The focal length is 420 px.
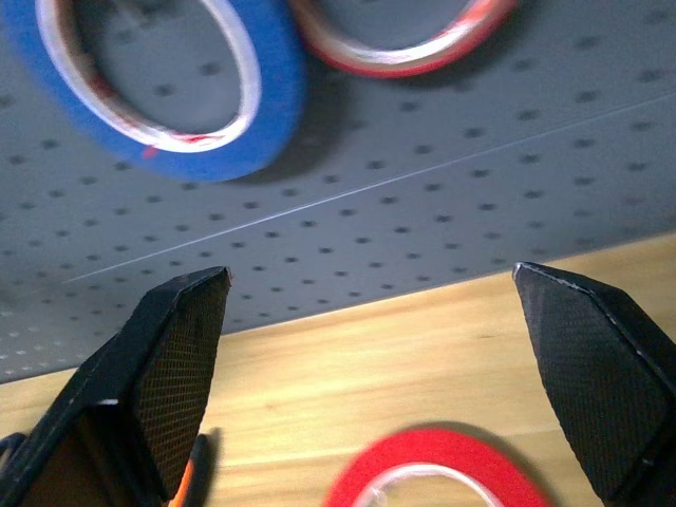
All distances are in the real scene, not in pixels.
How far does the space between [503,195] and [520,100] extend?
0.060 metres

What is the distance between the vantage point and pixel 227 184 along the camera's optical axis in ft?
0.778

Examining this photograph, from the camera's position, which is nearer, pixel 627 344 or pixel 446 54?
pixel 627 344

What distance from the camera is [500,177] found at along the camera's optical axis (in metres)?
0.236

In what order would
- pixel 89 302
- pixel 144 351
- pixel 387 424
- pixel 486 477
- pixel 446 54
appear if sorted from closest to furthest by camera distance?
1. pixel 144 351
2. pixel 446 54
3. pixel 486 477
4. pixel 387 424
5. pixel 89 302

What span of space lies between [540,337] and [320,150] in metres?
0.157

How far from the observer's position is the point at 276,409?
0.297 meters

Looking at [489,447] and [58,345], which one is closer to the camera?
[489,447]

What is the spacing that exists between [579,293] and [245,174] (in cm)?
17.5

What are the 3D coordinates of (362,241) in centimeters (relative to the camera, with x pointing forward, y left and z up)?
(27.7, -1.9, 0.7)

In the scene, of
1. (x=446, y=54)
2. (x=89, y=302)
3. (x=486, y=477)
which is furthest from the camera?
(x=89, y=302)

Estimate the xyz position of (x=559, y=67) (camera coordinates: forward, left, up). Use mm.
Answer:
(190, -104, 85)

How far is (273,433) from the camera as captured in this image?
0.288 meters

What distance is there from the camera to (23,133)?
213 mm

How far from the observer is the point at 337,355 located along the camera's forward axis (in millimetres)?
291

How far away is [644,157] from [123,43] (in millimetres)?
267

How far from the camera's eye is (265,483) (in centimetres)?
26.9

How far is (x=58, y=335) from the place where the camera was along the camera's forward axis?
363 millimetres

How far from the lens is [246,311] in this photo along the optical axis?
1.107 feet

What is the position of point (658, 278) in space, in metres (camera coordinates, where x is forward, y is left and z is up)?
(0.206, -0.162, -0.013)

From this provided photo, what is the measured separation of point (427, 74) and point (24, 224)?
25.8cm

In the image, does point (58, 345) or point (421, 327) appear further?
point (58, 345)

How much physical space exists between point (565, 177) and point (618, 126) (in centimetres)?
3.5
